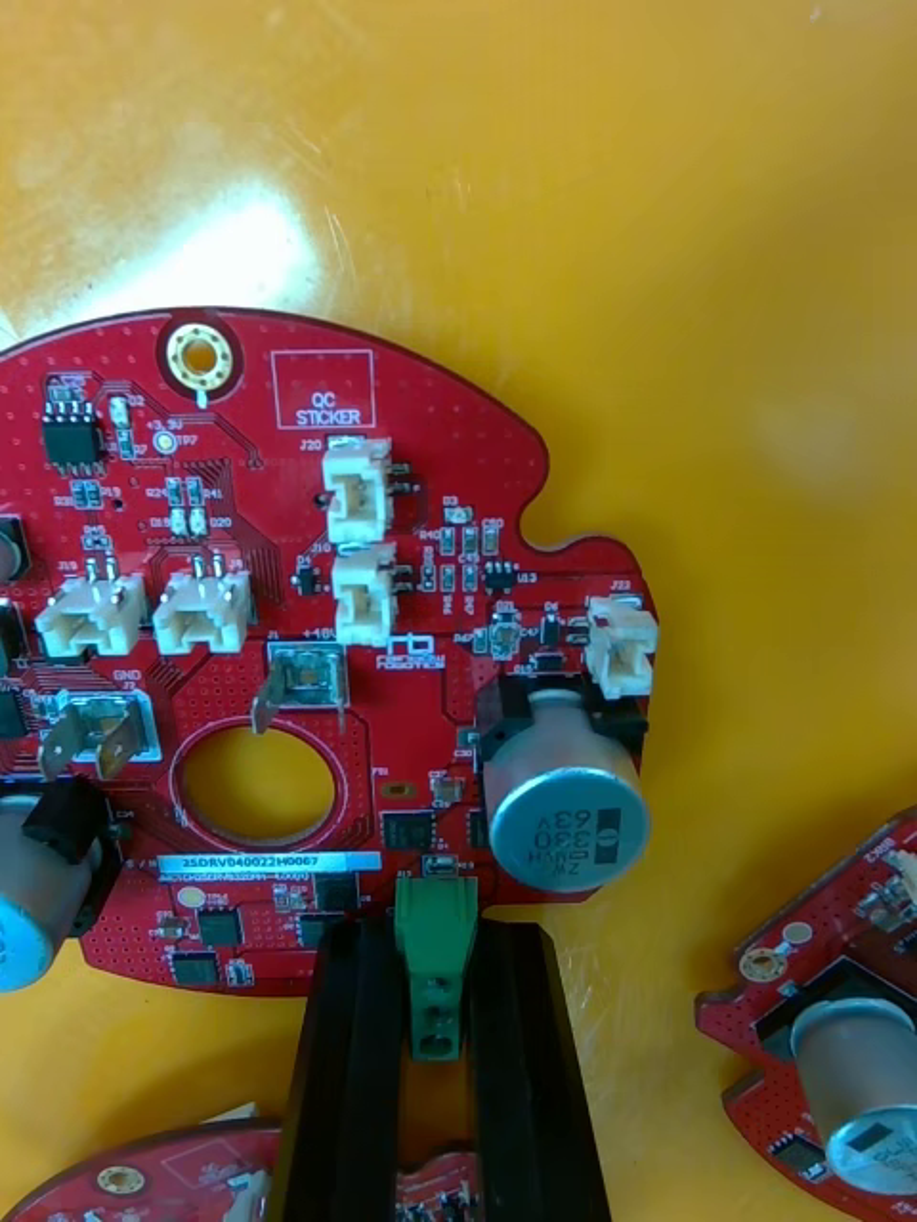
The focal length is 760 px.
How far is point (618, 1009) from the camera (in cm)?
10.7
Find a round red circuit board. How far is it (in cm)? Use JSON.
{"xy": [287, 631], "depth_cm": 8.5}
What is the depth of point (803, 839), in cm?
9.8
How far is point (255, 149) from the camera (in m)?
0.078
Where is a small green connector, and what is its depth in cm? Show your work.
Location: (436, 913)
Opposite edges: (436, 875), (436, 1060)
Apparent span = 1060 - 875 = 185 px
Physical span ≈ 2.2 cm
Distance = focal length · physical span / apparent span = 760 · 2.2 / 185 = 9.0 cm
